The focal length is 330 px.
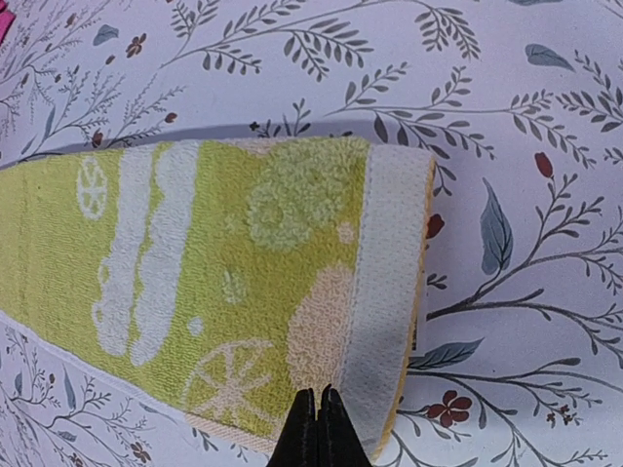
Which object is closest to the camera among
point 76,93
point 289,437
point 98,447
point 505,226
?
point 289,437

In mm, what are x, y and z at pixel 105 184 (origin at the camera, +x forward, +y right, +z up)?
(140, -101, 24)

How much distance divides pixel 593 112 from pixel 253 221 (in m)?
0.14

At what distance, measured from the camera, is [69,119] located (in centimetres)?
17.2

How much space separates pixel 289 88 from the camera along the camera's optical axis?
12.8 cm

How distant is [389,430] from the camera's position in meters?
0.11

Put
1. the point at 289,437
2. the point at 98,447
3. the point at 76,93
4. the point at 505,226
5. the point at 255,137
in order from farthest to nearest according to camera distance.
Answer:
the point at 76,93 → the point at 98,447 → the point at 255,137 → the point at 505,226 → the point at 289,437

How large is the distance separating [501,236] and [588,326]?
51 millimetres

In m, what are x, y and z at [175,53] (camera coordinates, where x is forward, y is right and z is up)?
(0.148, -0.072, 0.095)

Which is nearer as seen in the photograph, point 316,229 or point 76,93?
point 316,229

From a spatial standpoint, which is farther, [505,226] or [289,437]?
[505,226]

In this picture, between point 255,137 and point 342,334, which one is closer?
point 342,334

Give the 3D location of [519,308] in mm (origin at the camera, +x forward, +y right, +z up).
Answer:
(100, 73, -27)

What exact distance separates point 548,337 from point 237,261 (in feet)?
0.39

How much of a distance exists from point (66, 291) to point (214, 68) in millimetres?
144

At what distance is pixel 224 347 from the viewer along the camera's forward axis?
0.397ft

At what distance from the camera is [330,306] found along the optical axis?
4.34 inches

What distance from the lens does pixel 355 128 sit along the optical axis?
0.393ft

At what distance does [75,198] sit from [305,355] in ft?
0.48

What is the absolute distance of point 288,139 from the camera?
0.12 metres

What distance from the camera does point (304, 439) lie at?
0.07 m

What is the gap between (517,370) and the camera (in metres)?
0.10

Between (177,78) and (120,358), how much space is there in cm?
14.2
